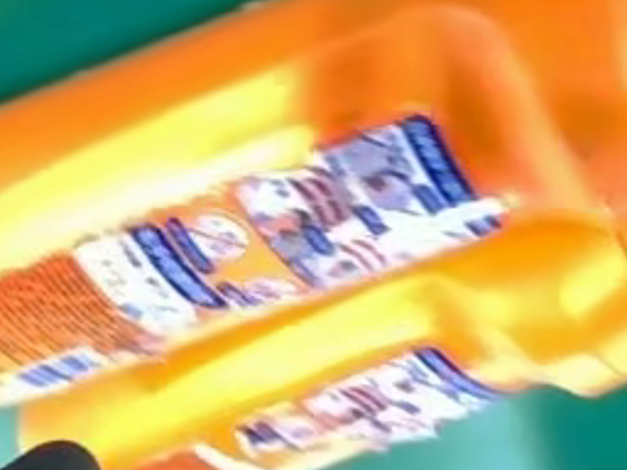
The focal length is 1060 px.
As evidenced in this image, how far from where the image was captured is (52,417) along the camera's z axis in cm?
36.9

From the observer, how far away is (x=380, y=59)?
232 mm

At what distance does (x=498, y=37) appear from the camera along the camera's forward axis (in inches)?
8.66

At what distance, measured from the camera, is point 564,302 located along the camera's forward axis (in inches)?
11.20

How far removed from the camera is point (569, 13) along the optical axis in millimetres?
216

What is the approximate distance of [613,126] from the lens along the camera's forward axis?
220 millimetres
